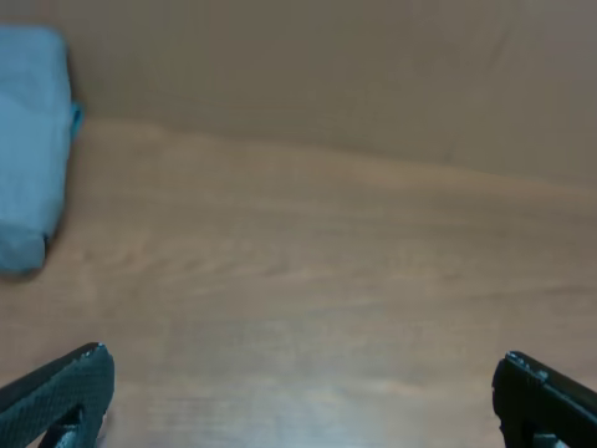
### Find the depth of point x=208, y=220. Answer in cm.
About 42.8 cm from the camera.

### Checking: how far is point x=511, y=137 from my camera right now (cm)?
Depth: 61.8 cm.

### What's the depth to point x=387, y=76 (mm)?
It's roughly 539 mm from the lens.

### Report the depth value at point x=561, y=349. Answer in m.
Maybe 0.386 m.

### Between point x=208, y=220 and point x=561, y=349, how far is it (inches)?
That's roughly 14.8 in.

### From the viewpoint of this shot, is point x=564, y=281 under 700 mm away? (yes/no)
Yes

